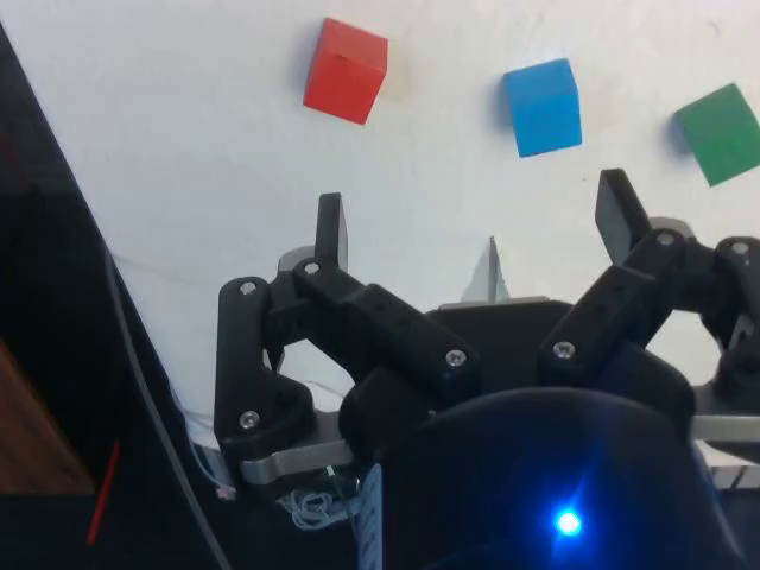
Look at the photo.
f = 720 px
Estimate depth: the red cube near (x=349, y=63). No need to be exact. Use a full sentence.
The depth of the red cube near (x=349, y=63) is 51 cm.
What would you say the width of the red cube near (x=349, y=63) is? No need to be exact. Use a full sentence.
A grasp on the red cube near (x=349, y=63) requires a jaw opening of about 5 cm.
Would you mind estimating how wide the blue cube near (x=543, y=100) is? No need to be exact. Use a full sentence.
The span of the blue cube near (x=543, y=100) from edge to edge is 5 cm.
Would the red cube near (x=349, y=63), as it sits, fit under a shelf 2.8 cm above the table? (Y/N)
N.
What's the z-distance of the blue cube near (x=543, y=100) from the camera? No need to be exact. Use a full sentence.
The distance from the camera to the blue cube near (x=543, y=100) comes out to 53 cm.
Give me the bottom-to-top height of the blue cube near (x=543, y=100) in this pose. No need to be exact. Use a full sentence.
The blue cube near (x=543, y=100) rises 5 cm from the table.
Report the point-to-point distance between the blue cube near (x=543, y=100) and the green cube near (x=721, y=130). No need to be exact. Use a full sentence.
Taking depth into account, the blue cube near (x=543, y=100) and the green cube near (x=721, y=130) are 14 cm apart.
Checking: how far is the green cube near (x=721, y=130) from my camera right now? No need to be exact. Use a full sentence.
The z-distance from the camera to the green cube near (x=721, y=130) is 56 cm.
